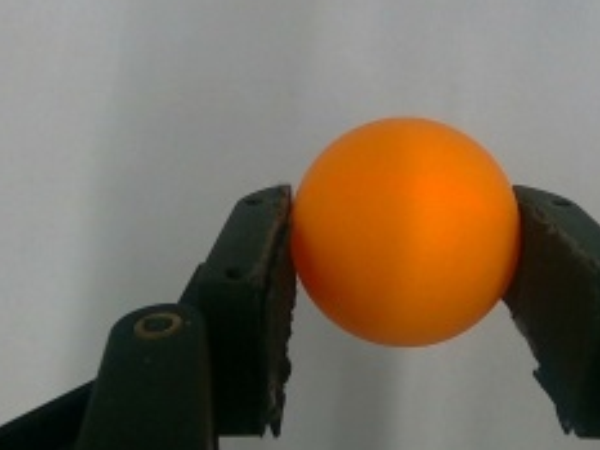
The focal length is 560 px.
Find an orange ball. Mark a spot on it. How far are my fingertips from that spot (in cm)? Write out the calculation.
Where the fingertips would meet: pixel (400, 232), depth ≈ 11.4 cm
Orange ball: pixel (403, 207), depth ≈ 7.6 cm
Forward = object depth − fingertip depth = 7.6 − 11.4 = -3.8 cm
Right of the fingertips ≈ -0.3 cm
Down from the fingertips ≈ -0.6 cm
Distance = √(forward² + right² + down²) = √((-3.8)² + (-0.3)² + (-0.6)²) = 3.9 cm
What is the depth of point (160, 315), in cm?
6.9
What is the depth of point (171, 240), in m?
0.187
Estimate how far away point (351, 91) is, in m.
0.184
